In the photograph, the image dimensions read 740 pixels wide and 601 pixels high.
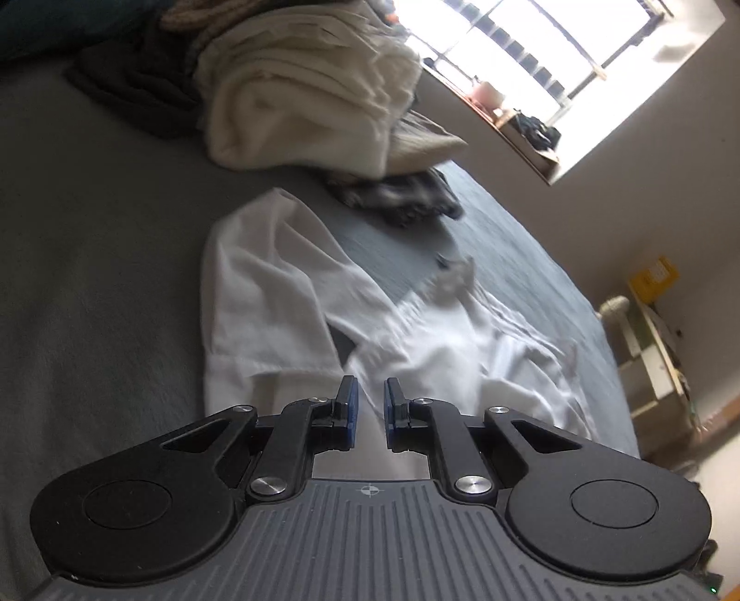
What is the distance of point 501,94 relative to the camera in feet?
5.224

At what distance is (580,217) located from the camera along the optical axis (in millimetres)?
1506

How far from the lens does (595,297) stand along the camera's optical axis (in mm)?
1700

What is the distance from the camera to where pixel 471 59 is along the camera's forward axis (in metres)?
1.707

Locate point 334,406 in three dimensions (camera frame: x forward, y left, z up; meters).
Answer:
(0.109, 0.012, -0.032)

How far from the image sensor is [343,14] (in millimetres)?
254

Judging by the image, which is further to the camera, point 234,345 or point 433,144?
point 433,144

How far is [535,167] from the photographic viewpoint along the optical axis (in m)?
1.517

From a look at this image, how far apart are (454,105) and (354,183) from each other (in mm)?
1287

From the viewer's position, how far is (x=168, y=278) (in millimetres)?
213

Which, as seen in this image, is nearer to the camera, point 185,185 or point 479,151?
point 185,185

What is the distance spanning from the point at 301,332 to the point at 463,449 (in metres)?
0.182

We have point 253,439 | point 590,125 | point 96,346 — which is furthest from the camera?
point 590,125

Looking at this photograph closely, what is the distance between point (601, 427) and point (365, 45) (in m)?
0.736

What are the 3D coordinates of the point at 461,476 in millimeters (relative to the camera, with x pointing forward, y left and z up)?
(64, -19, -35)

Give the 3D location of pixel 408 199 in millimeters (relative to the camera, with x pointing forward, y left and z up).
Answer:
(441, -48, 140)

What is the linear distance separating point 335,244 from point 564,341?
53.0 cm

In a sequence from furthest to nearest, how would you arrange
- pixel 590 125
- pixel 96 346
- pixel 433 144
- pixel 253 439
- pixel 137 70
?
pixel 590 125 → pixel 433 144 → pixel 137 70 → pixel 96 346 → pixel 253 439

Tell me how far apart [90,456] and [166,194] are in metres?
0.216

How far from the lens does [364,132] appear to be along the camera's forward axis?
34.3cm

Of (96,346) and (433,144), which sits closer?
(96,346)

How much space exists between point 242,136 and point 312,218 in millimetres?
123

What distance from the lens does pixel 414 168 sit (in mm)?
471
